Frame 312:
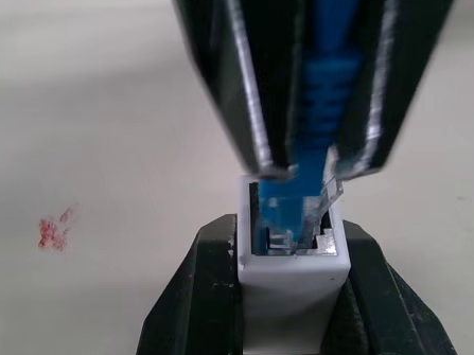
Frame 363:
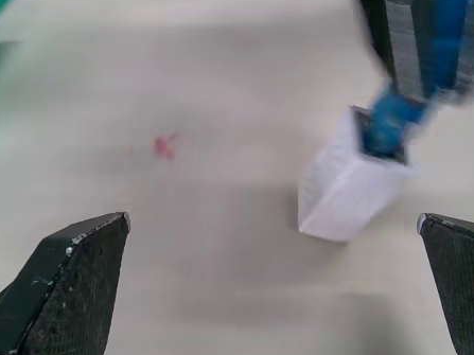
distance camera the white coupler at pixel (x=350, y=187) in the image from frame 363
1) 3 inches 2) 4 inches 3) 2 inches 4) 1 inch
2) 4 inches

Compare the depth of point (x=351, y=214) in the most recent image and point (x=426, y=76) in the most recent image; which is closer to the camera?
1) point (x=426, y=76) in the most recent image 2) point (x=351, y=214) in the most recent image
1) point (x=426, y=76) in the most recent image

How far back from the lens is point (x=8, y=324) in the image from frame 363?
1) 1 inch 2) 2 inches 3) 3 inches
2) 2 inches

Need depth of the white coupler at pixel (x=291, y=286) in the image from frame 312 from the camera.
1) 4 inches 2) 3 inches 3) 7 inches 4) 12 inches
2) 3 inches

